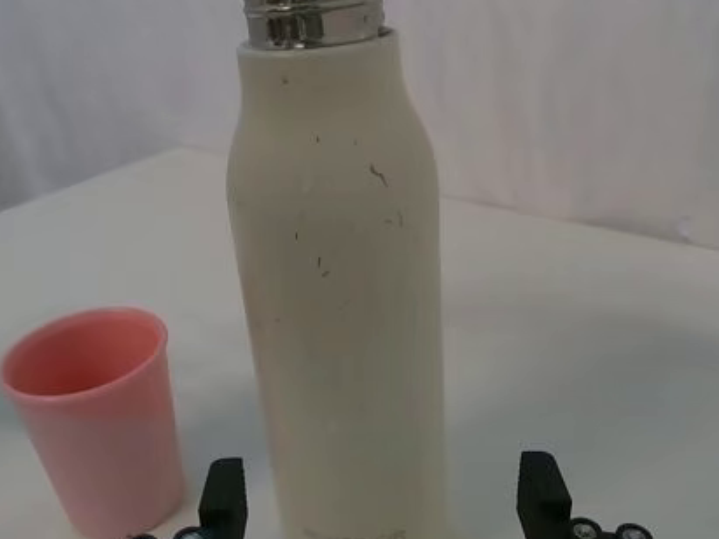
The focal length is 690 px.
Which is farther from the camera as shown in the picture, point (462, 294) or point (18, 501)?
point (462, 294)

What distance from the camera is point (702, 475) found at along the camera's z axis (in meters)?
0.309

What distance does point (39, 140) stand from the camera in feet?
3.281

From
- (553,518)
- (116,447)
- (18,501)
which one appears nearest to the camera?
(553,518)

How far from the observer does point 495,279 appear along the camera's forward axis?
0.492 metres

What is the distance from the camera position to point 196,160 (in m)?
0.824

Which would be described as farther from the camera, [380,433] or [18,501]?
[18,501]

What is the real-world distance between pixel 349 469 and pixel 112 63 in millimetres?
736

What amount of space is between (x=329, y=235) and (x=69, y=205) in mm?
600

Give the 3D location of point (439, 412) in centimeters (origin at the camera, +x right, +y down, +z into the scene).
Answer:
(3.0, 5.2, 25.6)

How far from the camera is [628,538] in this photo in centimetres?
14.6

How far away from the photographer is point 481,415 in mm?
362

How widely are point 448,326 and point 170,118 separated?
20.37 inches

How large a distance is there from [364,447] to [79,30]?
2.568 feet

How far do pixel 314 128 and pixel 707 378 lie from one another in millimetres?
287

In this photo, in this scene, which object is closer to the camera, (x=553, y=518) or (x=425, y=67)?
(x=553, y=518)

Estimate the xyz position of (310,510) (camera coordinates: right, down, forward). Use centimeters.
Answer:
(-1.8, 8.9, 25.5)

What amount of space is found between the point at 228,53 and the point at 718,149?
0.480 metres

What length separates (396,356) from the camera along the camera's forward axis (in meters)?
0.224

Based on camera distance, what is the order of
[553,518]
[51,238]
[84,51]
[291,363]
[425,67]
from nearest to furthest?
[553,518] → [291,363] → [425,67] → [51,238] → [84,51]

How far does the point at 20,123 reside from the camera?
1006mm

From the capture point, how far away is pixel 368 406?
229mm

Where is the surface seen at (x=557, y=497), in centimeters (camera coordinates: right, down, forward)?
(4.4, 5.1, 15.5)
